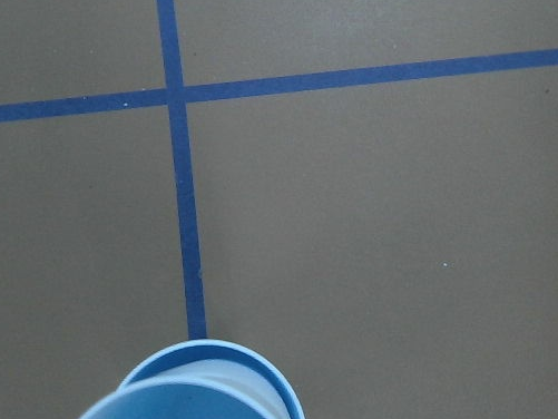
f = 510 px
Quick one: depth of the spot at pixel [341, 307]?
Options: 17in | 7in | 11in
11in
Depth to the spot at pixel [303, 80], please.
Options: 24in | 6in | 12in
12in
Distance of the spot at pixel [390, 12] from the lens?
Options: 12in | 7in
12in
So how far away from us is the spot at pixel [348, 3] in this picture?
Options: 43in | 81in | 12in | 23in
12in
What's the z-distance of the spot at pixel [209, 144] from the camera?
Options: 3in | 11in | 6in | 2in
11in
